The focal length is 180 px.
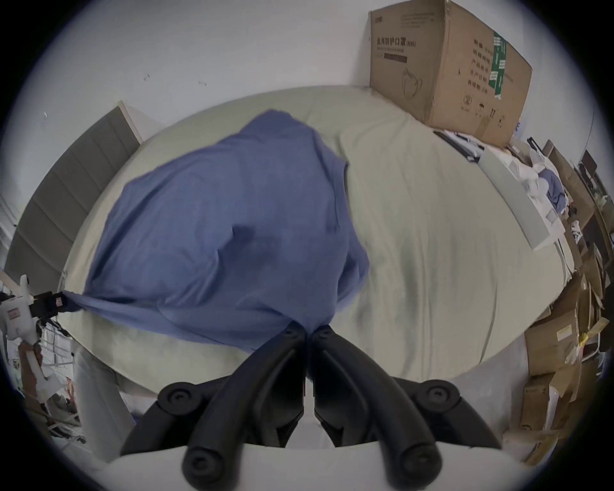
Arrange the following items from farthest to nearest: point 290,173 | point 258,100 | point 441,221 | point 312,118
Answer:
point 258,100
point 312,118
point 290,173
point 441,221

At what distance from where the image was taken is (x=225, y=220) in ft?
0.800

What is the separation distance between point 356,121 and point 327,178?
276mm

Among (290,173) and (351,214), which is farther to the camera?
(290,173)

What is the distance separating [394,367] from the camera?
0.485ft

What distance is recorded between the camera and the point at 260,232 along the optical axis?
0.761ft

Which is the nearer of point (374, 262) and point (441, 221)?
point (374, 262)

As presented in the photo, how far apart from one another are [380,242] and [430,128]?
0.516 metres

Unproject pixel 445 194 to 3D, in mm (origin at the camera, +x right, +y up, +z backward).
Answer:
(250, 93, -259)

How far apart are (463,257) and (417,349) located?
0.149 m

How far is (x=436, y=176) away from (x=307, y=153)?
26.1 centimetres

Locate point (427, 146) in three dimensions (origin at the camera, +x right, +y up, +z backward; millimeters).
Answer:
(299, 247, -344)

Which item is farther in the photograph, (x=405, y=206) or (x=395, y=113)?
(x=395, y=113)

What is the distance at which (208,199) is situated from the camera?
10.62 inches

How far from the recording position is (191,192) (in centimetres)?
28.3

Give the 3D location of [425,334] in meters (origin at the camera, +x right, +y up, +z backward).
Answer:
(0.133, -0.099, -0.160)

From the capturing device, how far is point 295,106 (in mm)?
510

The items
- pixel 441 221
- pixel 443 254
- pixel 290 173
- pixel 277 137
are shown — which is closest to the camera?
pixel 443 254

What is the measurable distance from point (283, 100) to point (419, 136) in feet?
1.727

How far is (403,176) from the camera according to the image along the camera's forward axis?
11.12 inches

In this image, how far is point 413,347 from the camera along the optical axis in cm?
15.5

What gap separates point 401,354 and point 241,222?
0.258 m

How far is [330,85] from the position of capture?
2.346ft
